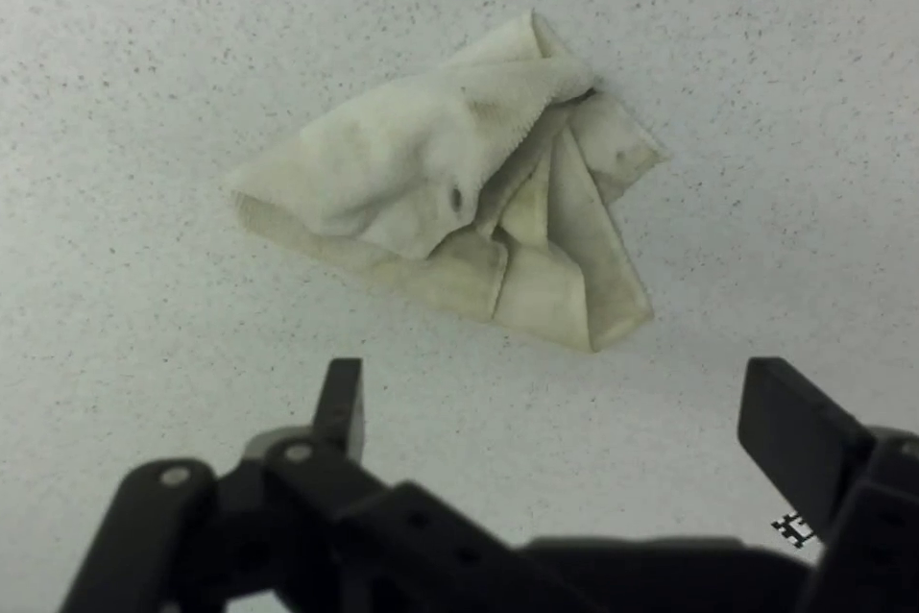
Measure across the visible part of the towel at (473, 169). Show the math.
Physical size ≈ 14.6 cm
Edges: (418, 302), (537, 16)
Size in the image = √((537 − 418)² + (302 − 16)²) = 310 px
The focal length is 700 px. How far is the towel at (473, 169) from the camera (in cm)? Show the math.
Depth = focal length × physical size / size in the image = 700 × 14.6 / 310 = 33.0 cm
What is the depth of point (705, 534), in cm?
49.1
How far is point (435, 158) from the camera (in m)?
0.314
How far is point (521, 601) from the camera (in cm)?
7.5
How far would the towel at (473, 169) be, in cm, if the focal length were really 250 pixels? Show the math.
Depth = focal length × physical size / size in the image = 250 × 14.6 / 310 = 11.8 cm
